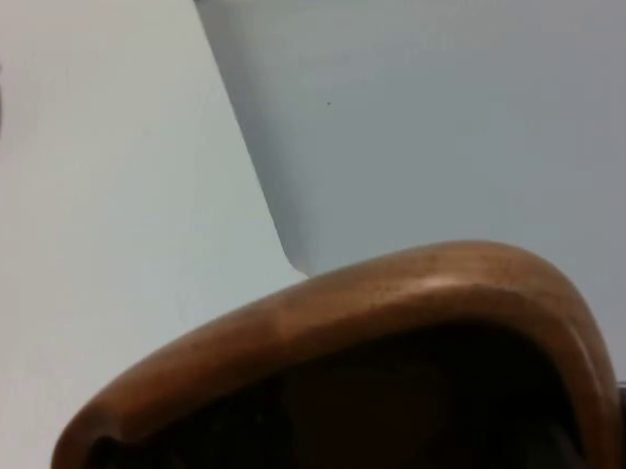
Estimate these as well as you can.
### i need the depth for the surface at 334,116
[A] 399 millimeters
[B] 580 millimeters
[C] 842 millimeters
B

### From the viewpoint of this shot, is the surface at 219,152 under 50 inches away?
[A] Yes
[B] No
A

